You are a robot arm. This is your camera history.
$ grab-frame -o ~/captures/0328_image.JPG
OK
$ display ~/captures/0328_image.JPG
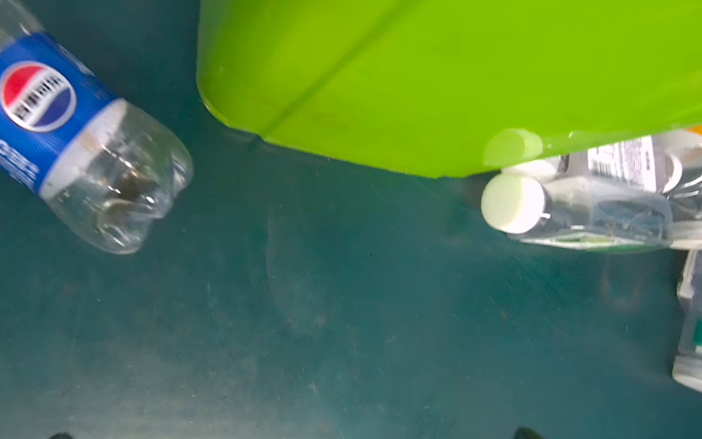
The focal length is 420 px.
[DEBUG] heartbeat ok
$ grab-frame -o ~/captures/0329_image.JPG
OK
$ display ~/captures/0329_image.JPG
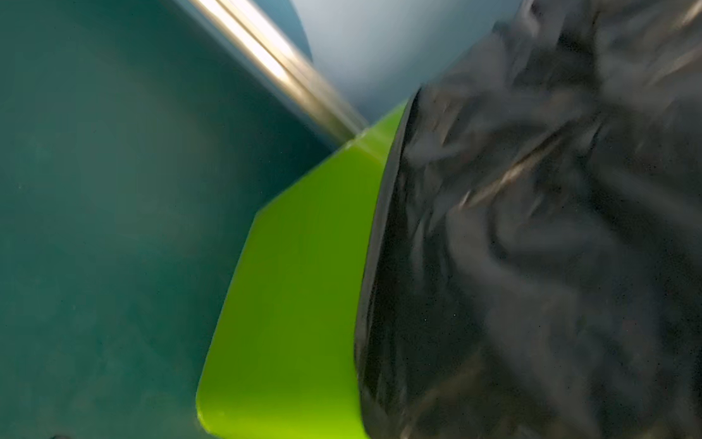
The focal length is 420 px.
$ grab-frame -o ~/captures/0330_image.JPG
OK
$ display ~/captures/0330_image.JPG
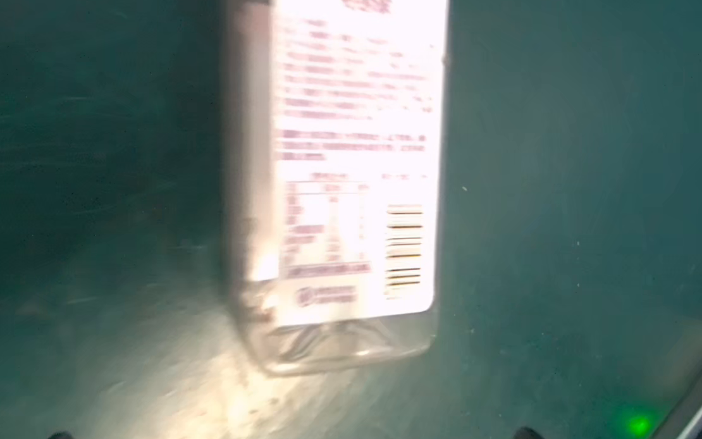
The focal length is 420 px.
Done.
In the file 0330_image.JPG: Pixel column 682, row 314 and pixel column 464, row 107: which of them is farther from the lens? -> Pixel column 682, row 314 sits farther back.
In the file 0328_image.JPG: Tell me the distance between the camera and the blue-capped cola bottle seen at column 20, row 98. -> Depth: 14.9 centimeters.
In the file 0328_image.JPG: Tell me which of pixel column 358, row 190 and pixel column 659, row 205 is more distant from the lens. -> It would be pixel column 659, row 205.
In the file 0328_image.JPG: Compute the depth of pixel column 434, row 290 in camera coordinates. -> 32.4 centimeters or so.
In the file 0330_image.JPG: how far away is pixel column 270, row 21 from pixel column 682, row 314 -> Approximately 27.6 centimeters.
